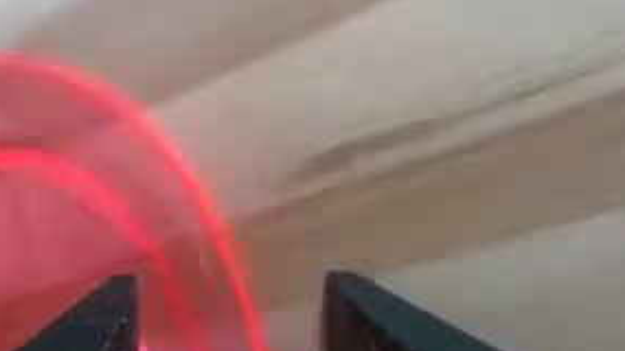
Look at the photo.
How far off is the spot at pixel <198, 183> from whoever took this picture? Around 12.9 centimeters.
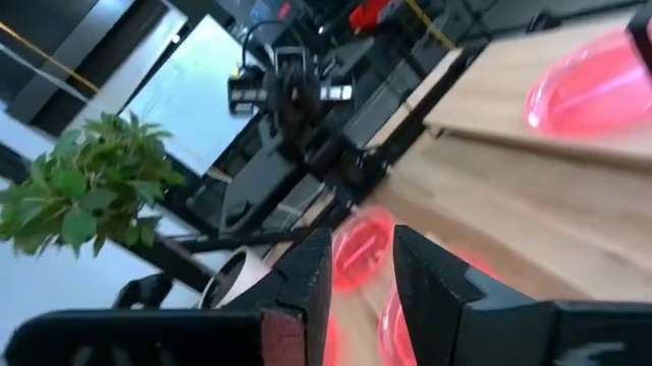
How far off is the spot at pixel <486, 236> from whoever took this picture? Around 40.3 centimeters.
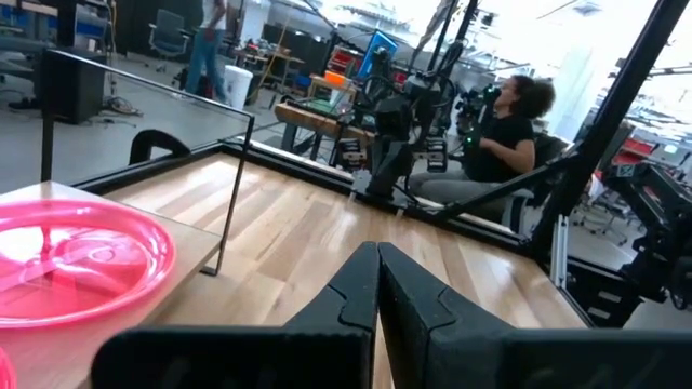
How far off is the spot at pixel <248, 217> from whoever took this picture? Around 53.8 centimeters.
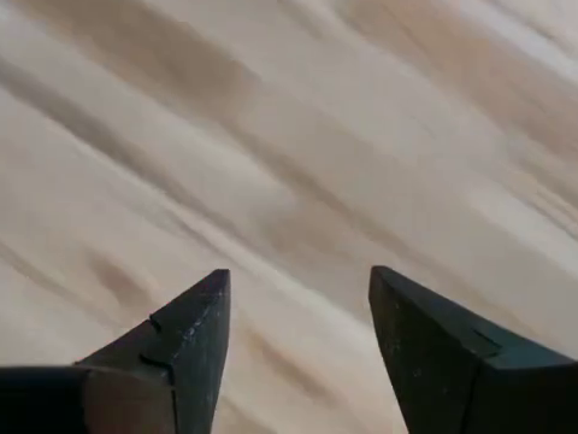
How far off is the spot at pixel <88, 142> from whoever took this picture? Around 23.0 centimeters.
